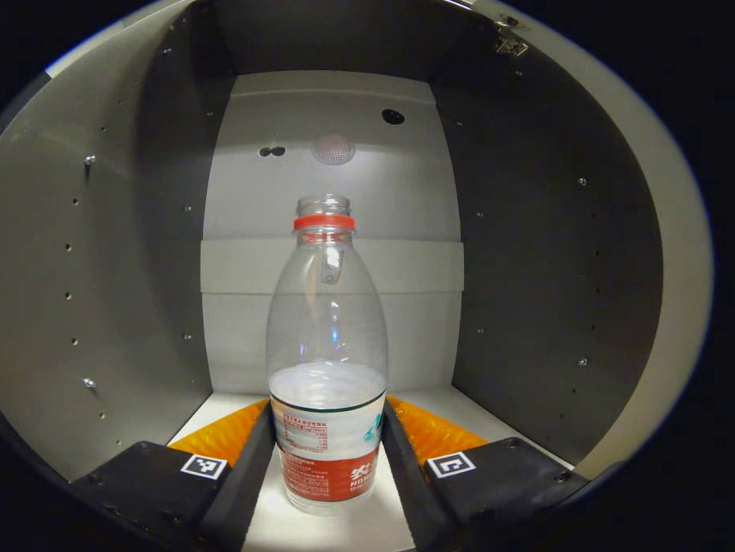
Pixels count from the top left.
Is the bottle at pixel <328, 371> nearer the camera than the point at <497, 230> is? Yes
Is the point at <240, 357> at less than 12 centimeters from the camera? No
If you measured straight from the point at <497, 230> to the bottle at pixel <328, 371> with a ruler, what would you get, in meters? Approximately 0.25 meters
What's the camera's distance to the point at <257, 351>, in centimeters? Approximately 28 centimeters
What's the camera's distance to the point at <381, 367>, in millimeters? Approximately 115 millimeters
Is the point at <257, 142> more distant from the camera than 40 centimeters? No
